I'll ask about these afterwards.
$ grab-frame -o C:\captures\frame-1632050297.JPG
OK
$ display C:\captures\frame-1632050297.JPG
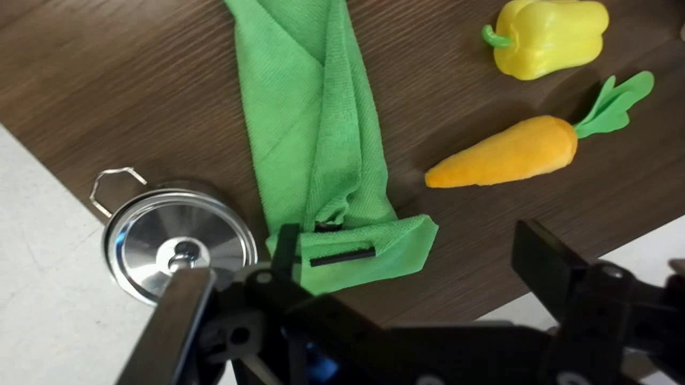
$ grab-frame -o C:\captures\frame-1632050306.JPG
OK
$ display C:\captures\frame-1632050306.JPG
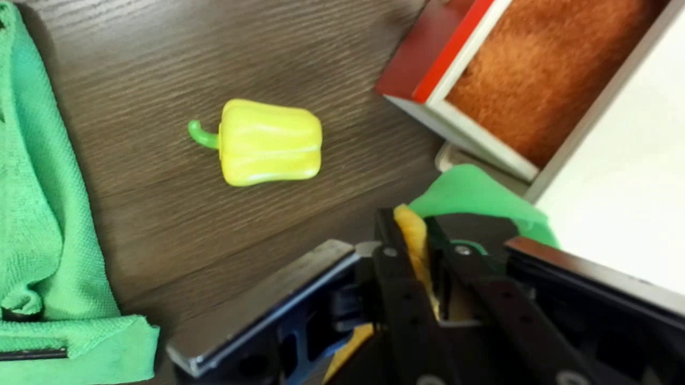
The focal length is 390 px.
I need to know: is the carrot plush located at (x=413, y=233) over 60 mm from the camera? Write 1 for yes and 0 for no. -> 1
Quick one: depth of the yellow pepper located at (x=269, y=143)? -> 221 mm
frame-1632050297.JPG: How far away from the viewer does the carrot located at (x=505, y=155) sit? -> 287 mm
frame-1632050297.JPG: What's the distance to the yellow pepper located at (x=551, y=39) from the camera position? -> 240 mm
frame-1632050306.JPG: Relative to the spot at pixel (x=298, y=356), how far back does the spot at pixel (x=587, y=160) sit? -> 130 mm
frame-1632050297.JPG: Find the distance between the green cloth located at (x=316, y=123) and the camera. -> 276 mm
